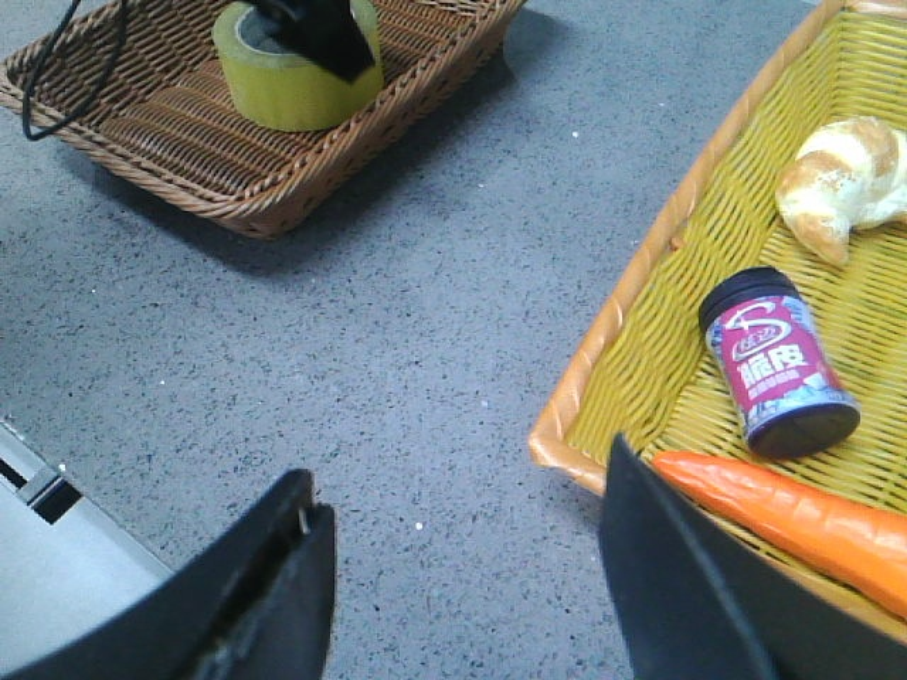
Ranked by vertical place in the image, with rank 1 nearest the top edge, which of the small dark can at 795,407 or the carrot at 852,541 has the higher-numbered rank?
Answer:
the carrot
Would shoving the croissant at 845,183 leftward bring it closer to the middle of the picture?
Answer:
yes
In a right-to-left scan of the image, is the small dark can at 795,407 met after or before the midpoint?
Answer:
before
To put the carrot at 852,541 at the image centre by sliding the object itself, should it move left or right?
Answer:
left
